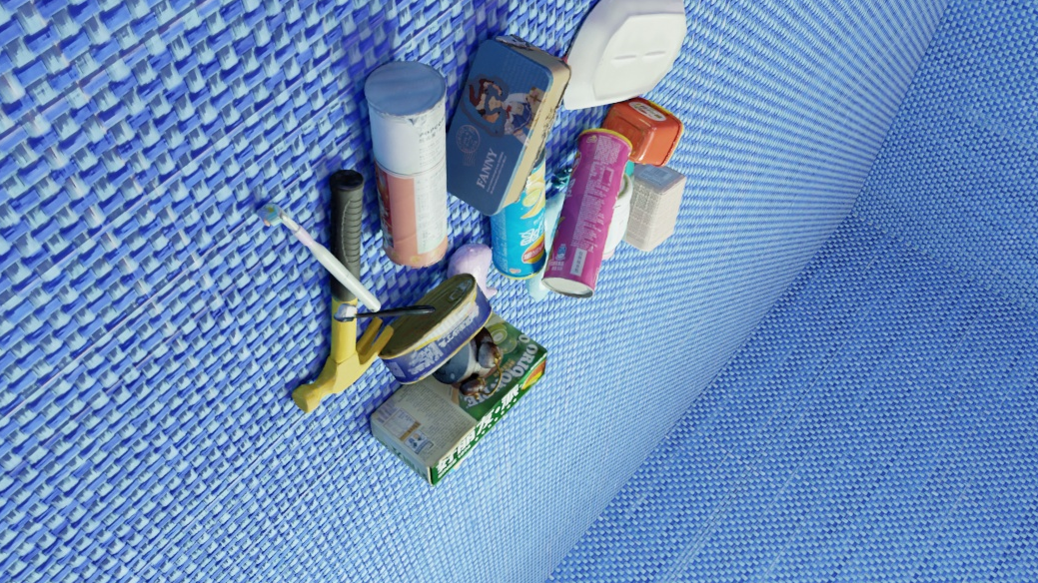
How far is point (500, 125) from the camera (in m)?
0.91
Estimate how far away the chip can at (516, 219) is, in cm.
109.9
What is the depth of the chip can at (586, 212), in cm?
117.6
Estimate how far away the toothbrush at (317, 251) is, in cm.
84.8
